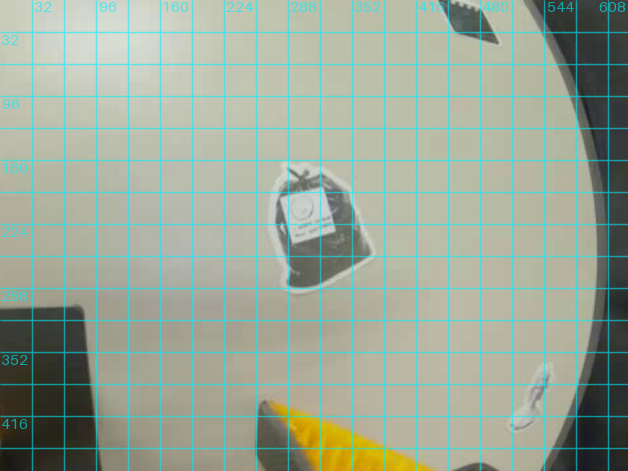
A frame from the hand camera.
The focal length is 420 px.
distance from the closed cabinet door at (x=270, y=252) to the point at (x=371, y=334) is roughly 5.3 cm
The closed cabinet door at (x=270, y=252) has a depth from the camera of 14.4 cm.
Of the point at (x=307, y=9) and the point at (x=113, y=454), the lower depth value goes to the point at (x=113, y=454).
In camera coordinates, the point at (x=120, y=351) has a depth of 12.3 cm.
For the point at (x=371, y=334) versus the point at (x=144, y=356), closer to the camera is the point at (x=144, y=356).
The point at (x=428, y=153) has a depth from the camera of 17.2 cm.
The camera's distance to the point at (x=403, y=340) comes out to 16.2 cm.
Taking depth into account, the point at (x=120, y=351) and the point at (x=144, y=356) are 0.8 cm apart.
